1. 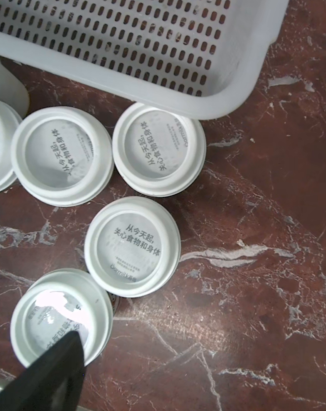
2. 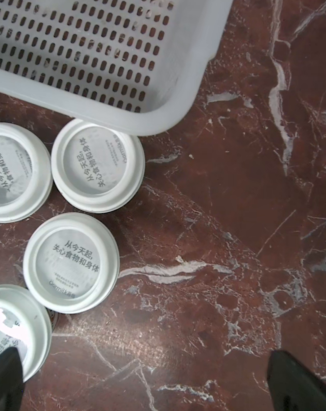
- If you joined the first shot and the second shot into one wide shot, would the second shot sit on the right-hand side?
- Yes
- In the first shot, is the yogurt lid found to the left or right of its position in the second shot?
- Right
